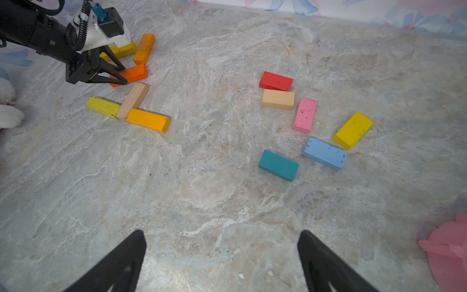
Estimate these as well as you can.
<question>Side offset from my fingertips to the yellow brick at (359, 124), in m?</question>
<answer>0.232 right</answer>
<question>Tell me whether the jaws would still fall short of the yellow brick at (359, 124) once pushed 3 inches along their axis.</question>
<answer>Yes</answer>
